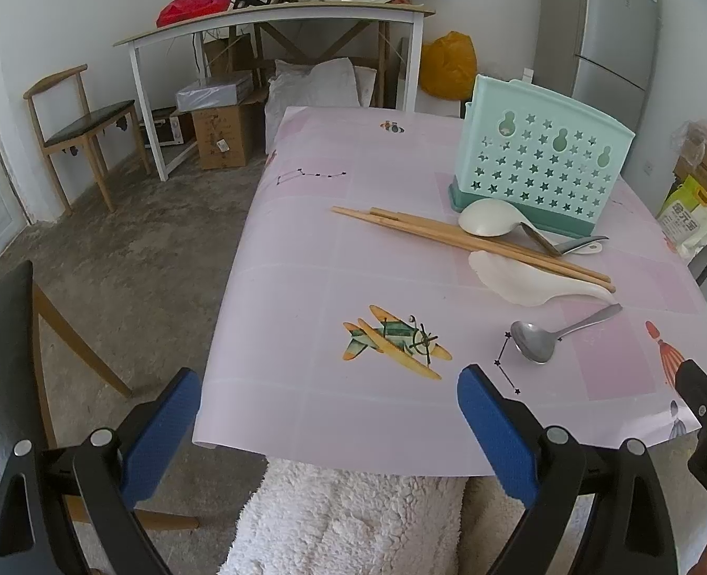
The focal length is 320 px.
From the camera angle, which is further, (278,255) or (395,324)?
(278,255)

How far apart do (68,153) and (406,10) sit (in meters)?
1.636

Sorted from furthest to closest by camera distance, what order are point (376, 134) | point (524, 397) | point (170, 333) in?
point (170, 333) > point (376, 134) > point (524, 397)

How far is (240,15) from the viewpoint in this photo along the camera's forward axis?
73.3cm

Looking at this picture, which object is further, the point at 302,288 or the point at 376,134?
the point at 376,134

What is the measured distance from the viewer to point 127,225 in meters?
1.034

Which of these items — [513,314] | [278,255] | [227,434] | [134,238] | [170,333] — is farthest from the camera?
[134,238]

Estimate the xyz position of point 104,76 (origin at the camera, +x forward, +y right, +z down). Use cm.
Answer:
(109.1, -137.0, -118.7)

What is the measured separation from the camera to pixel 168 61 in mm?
1479

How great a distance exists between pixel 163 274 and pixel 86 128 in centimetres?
78.8

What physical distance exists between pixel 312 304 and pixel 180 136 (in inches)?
71.87

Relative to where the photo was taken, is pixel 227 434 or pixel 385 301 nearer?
pixel 227 434

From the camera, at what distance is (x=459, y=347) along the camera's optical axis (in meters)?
0.208

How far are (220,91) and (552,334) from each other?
1402 mm

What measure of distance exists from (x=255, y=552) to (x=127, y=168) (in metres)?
1.909

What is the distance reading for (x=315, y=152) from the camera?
396 mm

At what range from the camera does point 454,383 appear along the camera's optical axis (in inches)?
7.47

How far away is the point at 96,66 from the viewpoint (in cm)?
100.7

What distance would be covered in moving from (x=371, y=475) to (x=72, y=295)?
1139 millimetres

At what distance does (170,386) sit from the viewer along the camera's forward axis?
85mm

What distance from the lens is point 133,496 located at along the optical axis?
1.99 inches

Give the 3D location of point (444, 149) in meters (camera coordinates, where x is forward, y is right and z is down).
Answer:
(0.434, 0.138, -0.203)

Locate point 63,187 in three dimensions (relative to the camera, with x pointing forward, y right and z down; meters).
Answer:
(1.065, -1.451, -0.501)
